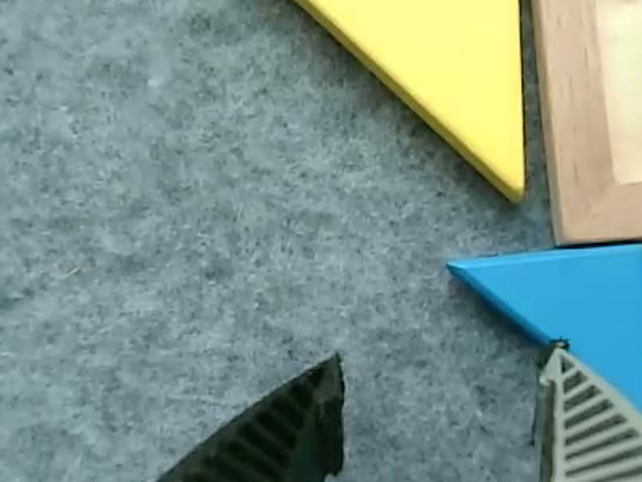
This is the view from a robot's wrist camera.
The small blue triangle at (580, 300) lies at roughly 12 centimeters from the camera.
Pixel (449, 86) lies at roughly 12 centimeters from the camera.
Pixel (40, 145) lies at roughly 15 centimeters from the camera.
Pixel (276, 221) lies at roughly 14 centimeters from the camera.
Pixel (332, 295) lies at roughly 13 centimeters from the camera.
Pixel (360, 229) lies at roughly 13 centimeters from the camera.
